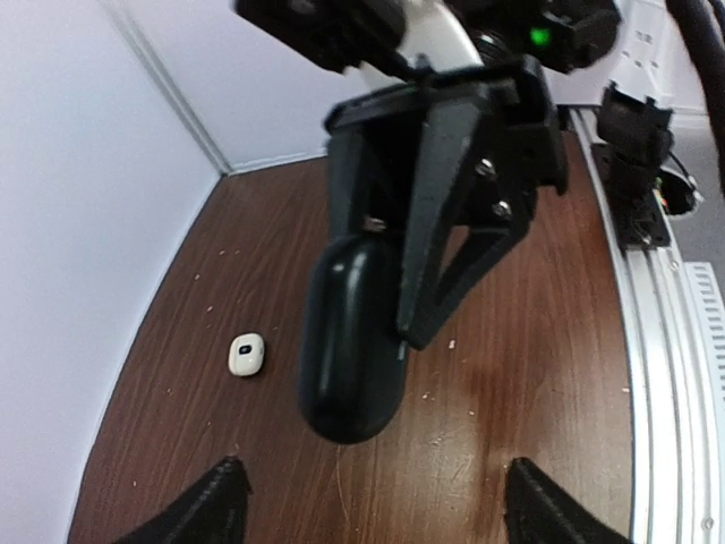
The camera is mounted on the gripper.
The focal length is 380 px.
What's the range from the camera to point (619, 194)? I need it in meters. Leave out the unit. 0.402
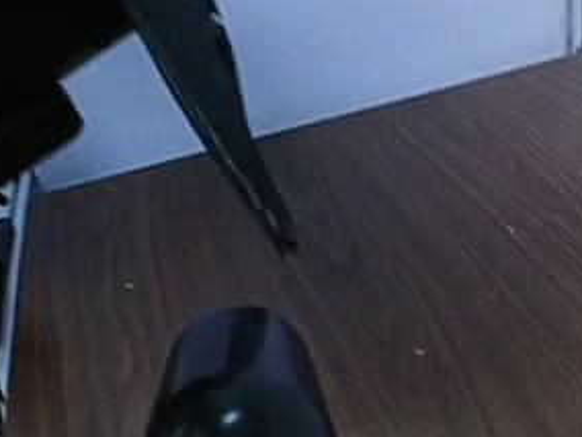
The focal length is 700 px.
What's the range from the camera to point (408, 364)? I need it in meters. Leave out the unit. 0.455
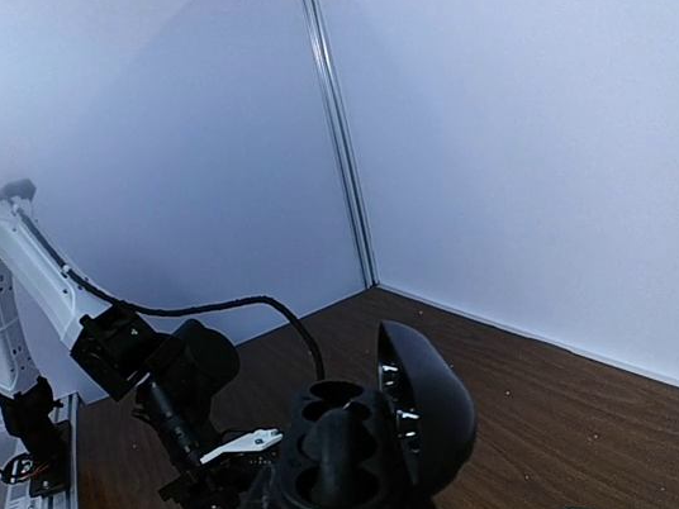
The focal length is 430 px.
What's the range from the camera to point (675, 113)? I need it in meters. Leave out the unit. 0.373
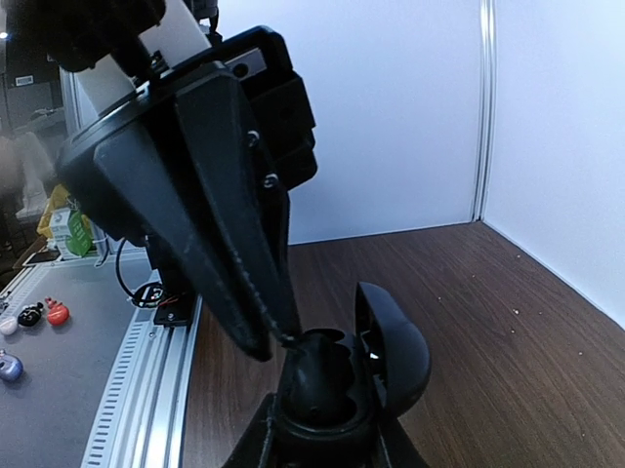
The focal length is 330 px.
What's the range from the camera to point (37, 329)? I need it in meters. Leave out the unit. 0.462
